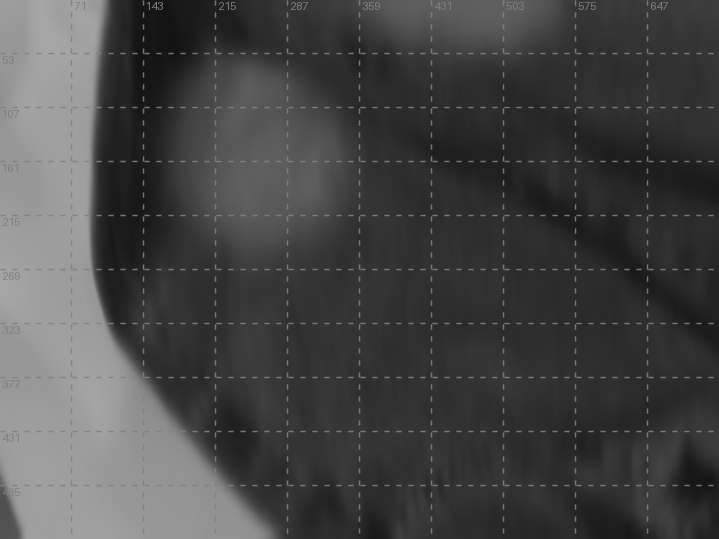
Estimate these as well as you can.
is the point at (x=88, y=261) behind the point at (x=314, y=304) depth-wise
yep
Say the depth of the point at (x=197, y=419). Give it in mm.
approx. 376 mm
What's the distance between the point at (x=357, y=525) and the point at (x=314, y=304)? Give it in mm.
approx. 100 mm
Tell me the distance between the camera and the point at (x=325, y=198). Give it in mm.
approx. 398 mm
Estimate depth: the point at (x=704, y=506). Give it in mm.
approx. 279 mm
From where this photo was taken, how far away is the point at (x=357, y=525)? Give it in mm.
approx. 325 mm
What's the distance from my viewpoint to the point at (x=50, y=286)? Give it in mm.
approx. 454 mm
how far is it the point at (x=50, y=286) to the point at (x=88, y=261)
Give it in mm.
approx. 26 mm
